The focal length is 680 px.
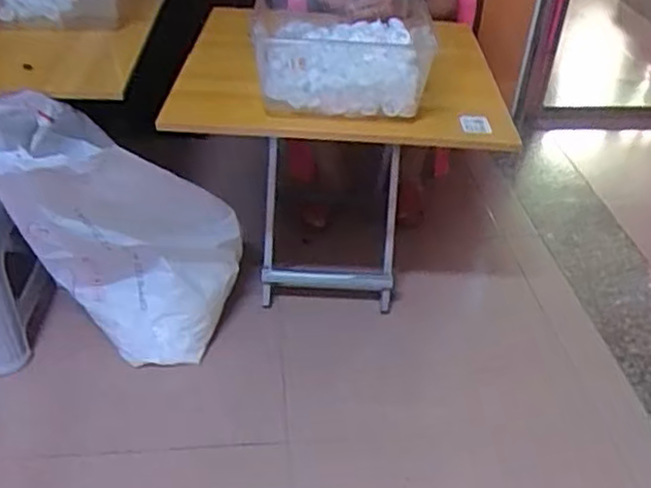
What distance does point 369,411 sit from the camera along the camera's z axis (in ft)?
4.02

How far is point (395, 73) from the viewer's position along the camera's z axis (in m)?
1.16

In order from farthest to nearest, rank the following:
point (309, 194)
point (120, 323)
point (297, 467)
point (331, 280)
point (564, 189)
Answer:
point (564, 189), point (309, 194), point (331, 280), point (120, 323), point (297, 467)

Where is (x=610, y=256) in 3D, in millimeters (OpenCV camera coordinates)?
(738, 33, 1733)

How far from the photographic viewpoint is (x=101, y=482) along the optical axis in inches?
45.20

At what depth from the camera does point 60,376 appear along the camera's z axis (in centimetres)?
128.7

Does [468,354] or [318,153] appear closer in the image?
[468,354]

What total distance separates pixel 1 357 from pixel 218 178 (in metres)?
0.54

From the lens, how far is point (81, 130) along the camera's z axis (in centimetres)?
123.0

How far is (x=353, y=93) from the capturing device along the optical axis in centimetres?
113.1

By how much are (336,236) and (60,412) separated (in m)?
0.74

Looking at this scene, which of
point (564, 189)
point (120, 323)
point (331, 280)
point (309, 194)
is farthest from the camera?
point (564, 189)

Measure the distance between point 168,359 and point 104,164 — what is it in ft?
1.45

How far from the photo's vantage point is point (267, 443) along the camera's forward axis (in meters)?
1.19

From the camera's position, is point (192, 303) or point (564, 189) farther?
point (564, 189)

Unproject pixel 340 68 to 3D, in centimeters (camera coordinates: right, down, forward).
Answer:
(2.6, -30.0, 115.2)

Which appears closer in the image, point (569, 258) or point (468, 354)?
point (468, 354)

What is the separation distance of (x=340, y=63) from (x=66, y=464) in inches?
32.35

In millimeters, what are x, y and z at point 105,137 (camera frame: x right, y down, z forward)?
(-404, -196, 1252)

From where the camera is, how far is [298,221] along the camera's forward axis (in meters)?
1.65

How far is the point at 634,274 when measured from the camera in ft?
5.34

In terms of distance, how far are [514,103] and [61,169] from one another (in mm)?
1805

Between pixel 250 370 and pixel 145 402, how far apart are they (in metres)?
0.20
